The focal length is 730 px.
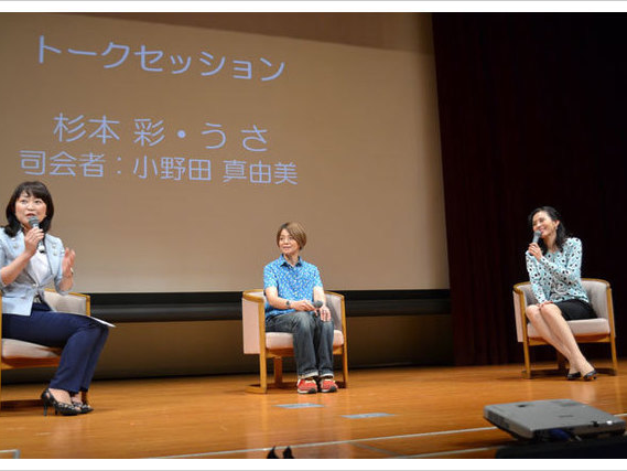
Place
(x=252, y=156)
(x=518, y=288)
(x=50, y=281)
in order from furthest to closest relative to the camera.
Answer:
(x=252, y=156) → (x=518, y=288) → (x=50, y=281)

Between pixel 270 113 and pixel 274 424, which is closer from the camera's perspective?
pixel 274 424

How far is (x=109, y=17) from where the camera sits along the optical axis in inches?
192

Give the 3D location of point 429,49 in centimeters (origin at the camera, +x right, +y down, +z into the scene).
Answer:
(93, -149, 581)

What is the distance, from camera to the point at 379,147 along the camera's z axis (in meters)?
5.52

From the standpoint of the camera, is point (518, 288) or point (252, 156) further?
point (252, 156)

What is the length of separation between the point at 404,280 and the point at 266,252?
44.6 inches

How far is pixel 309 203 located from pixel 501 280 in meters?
1.68

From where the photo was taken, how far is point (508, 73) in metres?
5.84

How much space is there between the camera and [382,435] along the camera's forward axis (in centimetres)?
209

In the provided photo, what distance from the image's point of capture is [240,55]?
5194 millimetres

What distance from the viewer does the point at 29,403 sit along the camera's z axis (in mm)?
3179

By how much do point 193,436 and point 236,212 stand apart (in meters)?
2.98

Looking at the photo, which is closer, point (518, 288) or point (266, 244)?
point (518, 288)

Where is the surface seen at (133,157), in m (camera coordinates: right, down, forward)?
(-1.19, -0.52, 4.80)

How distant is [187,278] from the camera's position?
4898 millimetres

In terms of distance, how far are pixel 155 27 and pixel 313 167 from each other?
1468 millimetres

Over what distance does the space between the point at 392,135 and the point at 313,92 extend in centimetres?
71

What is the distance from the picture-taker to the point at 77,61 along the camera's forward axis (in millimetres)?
4758

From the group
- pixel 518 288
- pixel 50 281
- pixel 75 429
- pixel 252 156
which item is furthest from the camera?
pixel 252 156

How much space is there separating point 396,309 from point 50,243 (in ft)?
9.20

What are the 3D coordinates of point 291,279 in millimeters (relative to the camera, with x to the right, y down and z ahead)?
(-121, 243, 3995)

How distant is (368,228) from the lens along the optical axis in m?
5.43
